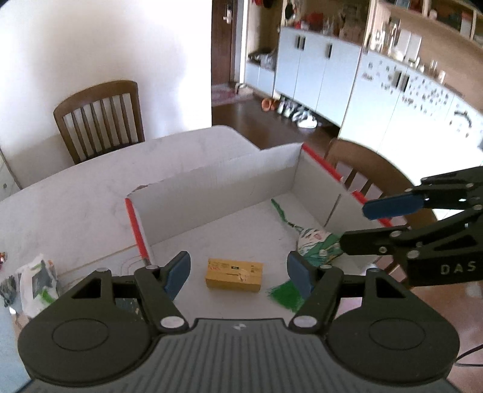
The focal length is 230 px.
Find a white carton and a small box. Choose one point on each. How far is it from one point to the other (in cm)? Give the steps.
White carton: pixel (217, 184), depth ≈ 31.9 cm
Small box: pixel (234, 274), depth ≈ 27.1 cm
Gap in the image plane ≈ 11.7 cm
Depth gap = 31.9 − 27.1 = 4.8 cm
Total distance = √(gap in the image plane² + depth gap²) = √(11.7² + 4.8²) = 12.6 cm
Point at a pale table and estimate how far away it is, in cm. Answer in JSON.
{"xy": [75, 206], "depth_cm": 37.0}
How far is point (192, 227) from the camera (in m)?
0.347
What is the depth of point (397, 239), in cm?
10.6
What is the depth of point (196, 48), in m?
0.988
